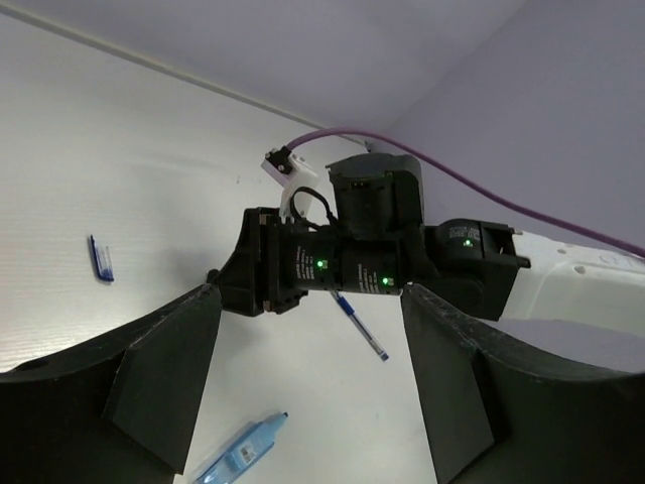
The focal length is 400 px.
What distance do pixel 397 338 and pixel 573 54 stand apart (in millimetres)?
632

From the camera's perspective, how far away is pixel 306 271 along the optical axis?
35.4 cm

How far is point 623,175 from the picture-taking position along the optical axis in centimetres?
68.6

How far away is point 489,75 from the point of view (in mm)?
846

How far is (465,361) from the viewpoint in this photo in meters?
0.085

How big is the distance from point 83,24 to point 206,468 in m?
0.578

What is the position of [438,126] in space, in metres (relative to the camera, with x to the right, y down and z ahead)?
(0.266, -0.284, 0.920)

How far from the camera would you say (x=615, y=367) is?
2.256 feet

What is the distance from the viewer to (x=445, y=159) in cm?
90.9

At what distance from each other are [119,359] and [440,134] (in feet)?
3.081

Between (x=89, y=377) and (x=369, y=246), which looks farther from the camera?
(x=369, y=246)

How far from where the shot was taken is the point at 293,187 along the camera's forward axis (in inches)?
14.58

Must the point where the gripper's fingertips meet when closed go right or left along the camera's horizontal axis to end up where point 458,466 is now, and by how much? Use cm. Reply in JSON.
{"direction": "right", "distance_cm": 3.7}

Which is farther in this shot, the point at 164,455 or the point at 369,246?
the point at 369,246

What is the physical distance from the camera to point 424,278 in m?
0.307

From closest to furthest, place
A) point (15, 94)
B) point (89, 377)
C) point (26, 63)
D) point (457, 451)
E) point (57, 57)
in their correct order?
point (89, 377) → point (457, 451) → point (15, 94) → point (26, 63) → point (57, 57)

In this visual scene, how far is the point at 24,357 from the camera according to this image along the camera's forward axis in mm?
286

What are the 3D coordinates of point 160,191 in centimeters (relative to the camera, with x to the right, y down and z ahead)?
(-19.3, -6.6, 45.9)

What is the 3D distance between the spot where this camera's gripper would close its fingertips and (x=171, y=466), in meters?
0.071

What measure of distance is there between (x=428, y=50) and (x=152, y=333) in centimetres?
88.9

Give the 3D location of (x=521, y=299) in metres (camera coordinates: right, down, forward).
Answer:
(0.152, 0.040, 0.305)

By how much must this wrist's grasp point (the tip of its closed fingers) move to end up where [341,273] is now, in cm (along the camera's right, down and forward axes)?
(2.0, 0.6, 19.5)

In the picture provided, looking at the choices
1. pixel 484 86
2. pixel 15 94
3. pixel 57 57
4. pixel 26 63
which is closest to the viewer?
pixel 15 94

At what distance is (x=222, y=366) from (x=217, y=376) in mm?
12

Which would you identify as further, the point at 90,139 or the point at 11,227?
the point at 90,139

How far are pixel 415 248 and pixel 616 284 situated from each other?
14.8 centimetres

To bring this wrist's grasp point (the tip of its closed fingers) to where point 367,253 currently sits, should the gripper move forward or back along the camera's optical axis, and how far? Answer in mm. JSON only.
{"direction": "forward", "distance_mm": 180}
